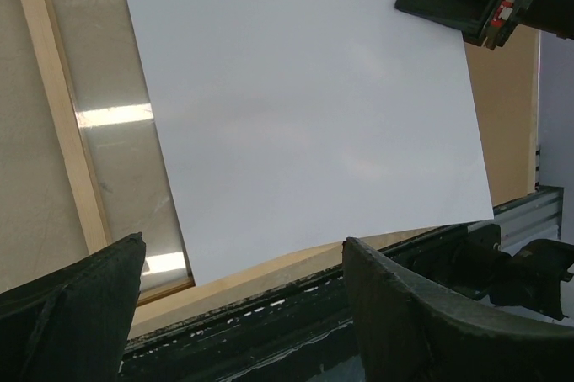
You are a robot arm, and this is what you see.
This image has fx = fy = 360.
In a straight line, how far is the sheet seen at (311, 98) from the fingertips? Write numbers in words. -> two hundred sixty-one millimetres
Which way must you shift to be aligned with the wooden strip seen at (62, 116): left or right? -> left
Find the depth of the wooden strip seen at (62, 116). Write numbers in words. -> two hundred sixty-seven millimetres
